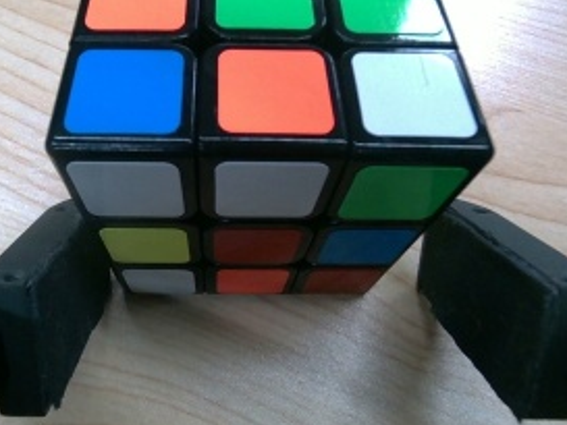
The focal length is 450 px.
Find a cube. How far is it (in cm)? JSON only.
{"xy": [266, 123], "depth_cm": 5.1}
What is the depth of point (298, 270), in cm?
8.0
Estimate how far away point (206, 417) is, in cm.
9.2
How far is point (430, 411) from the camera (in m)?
0.092
